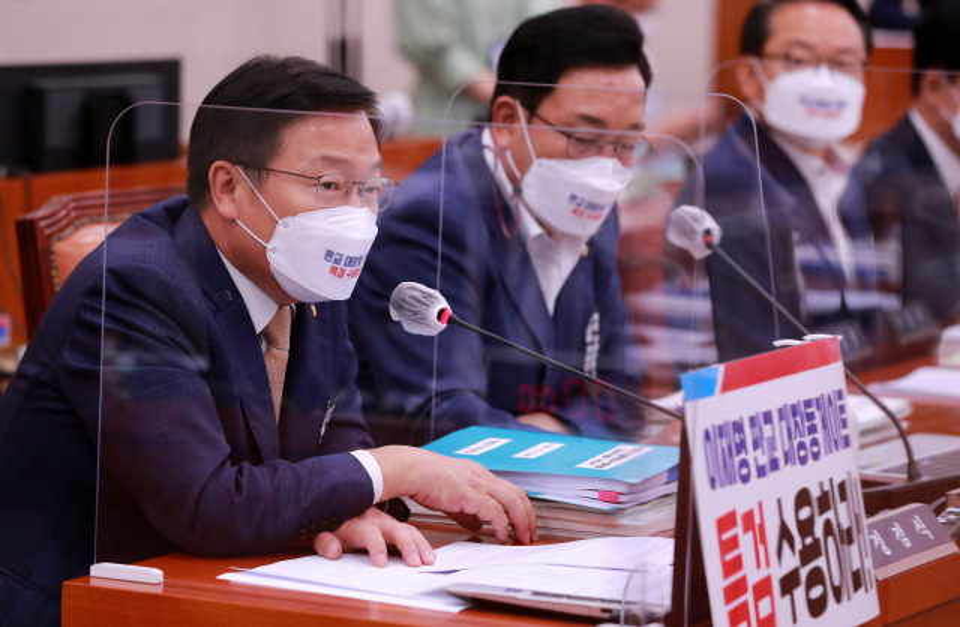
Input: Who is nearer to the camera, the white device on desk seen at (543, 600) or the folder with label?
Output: It looks like the white device on desk is nearer.
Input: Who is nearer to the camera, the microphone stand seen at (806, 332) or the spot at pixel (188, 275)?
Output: It looks like the spot at pixel (188, 275) is nearer.
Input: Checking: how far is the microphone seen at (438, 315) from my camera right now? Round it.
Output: Maybe 6 ft.
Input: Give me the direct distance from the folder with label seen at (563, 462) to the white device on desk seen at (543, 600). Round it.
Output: Somewhere around 1 ft.
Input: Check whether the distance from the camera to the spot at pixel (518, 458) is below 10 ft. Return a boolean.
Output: True
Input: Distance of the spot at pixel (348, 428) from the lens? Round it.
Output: I'd say 6 ft.
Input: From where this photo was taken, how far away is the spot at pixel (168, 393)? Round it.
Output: Estimated at 6 ft.
